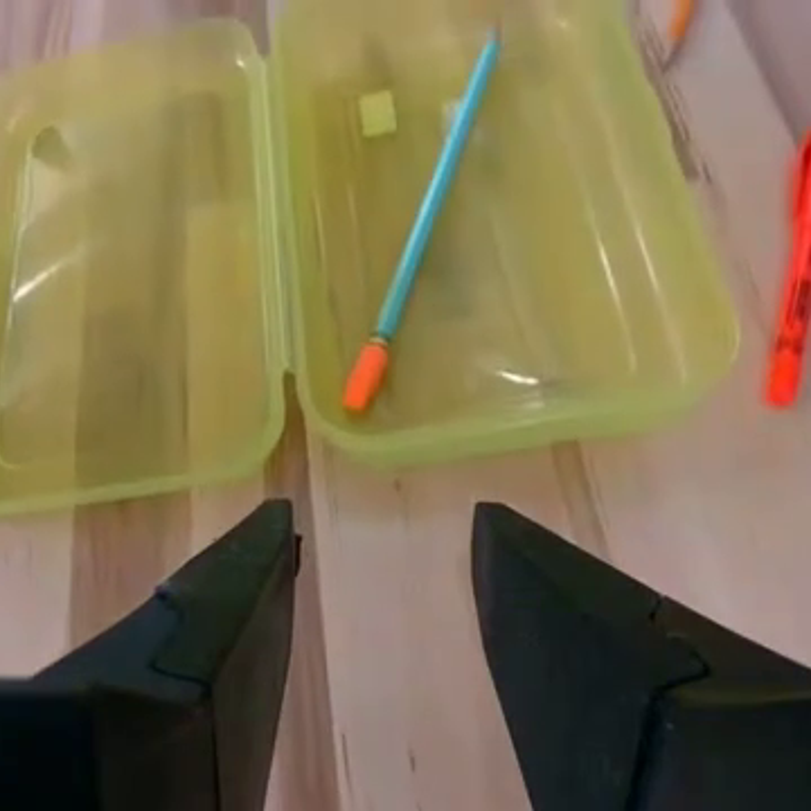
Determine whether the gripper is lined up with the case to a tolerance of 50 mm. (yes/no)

yes

